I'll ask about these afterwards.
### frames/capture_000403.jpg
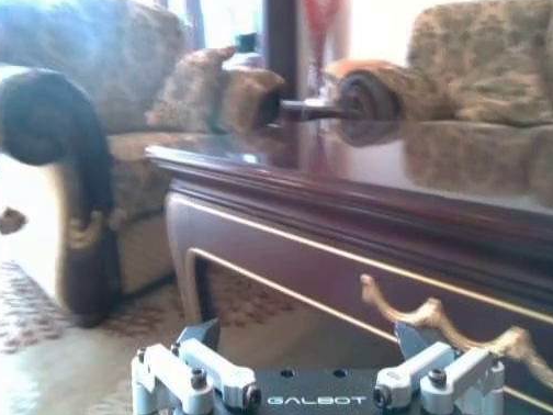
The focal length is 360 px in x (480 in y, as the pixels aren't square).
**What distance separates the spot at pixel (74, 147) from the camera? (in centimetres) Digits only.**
109.0

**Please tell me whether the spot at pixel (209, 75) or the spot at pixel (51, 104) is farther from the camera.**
spot at pixel (209, 75)

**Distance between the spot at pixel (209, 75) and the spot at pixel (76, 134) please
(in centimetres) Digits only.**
68.2

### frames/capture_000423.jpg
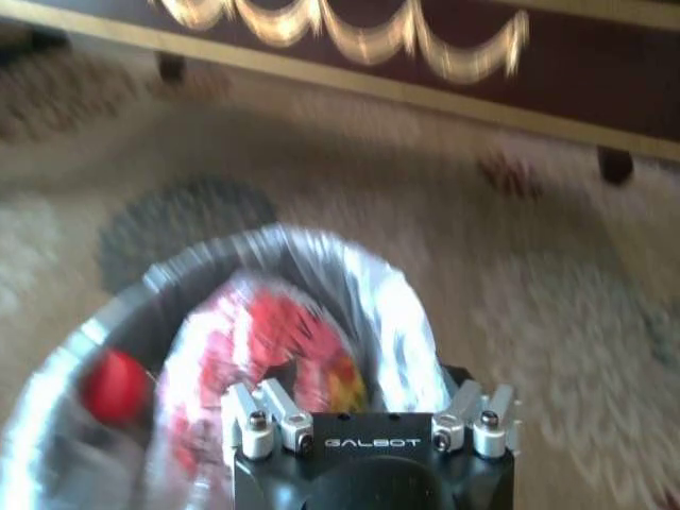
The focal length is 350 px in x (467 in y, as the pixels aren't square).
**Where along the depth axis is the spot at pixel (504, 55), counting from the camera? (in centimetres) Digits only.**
38.8

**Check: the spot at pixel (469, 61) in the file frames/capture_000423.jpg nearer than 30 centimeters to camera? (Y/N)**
N

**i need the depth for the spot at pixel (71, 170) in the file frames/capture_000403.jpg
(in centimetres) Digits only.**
109.8

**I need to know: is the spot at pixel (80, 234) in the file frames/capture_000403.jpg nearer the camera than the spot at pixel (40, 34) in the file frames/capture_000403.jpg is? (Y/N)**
Y

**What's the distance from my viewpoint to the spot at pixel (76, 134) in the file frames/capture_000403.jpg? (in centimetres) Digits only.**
109.0

